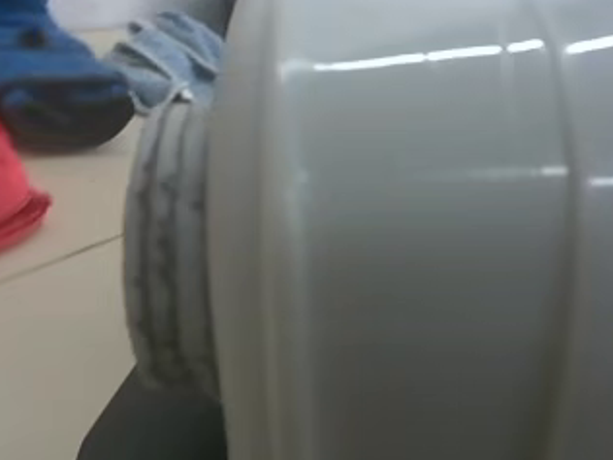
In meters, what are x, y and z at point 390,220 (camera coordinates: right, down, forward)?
(0.005, -0.001, 0.051)

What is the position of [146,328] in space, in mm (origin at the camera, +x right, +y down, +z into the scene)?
(-13, 8, 60)

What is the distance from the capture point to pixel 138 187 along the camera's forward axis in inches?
2.35

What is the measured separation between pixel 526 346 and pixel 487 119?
0.052 ft

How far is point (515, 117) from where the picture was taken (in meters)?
0.05

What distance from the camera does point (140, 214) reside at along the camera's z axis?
0.06m

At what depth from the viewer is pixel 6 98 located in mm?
547

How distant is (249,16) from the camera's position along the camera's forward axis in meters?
0.06

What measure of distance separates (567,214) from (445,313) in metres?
0.01

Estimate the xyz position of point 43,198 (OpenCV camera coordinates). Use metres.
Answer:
(-0.160, -0.019, 0.459)

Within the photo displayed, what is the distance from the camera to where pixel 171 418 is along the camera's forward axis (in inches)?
2.62

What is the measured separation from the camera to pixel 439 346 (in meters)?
0.05

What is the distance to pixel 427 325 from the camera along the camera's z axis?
5.2cm

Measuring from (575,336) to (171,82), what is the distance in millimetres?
723

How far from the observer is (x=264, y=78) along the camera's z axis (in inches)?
2.14

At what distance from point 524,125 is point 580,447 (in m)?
0.02

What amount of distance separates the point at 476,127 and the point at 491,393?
1.8 cm
